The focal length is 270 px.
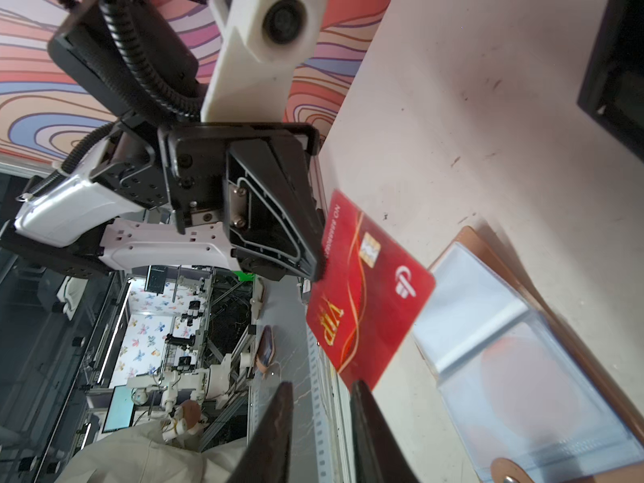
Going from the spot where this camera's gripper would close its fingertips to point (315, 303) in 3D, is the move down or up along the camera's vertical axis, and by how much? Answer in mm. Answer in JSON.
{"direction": "up", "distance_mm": 19}

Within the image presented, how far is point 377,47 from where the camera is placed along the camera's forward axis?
44.1 centimetres

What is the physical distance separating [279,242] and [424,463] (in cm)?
22.5

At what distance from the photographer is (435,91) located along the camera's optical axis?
0.30m

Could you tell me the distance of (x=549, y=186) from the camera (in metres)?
0.18

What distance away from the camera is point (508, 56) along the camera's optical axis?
0.23 metres

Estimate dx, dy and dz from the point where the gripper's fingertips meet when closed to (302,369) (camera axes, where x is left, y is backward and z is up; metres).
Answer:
(0.035, -0.395, -0.166)

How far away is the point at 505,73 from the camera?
0.741 feet

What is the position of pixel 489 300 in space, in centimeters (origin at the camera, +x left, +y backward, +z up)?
(-12.0, -19.4, -4.0)

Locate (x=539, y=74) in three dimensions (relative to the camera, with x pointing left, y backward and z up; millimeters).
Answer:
(-161, -200, 116)

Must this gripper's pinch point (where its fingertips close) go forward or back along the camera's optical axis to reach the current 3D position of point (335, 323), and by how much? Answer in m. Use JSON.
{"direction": "forward", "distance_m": 0.037}

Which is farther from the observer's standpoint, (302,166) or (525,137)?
(525,137)

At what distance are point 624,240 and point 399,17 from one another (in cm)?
39.9

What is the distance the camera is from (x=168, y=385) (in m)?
0.91

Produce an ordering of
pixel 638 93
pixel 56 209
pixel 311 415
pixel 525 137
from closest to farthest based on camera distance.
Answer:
1. pixel 638 93
2. pixel 525 137
3. pixel 56 209
4. pixel 311 415

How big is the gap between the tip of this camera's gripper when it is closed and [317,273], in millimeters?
51

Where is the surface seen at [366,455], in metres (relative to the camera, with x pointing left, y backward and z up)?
(-0.011, -0.064, -0.048)

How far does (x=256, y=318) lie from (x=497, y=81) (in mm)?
786

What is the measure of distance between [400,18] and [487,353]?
0.43m

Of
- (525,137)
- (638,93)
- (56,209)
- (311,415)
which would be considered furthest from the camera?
(311,415)

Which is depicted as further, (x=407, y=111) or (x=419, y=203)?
(x=407, y=111)

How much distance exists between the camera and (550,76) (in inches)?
7.62

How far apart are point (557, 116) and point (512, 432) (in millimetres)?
198

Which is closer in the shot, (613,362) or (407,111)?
(613,362)

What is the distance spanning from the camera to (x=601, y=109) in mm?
137

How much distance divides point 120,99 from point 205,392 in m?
1.02

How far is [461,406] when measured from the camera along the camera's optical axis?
0.20 meters
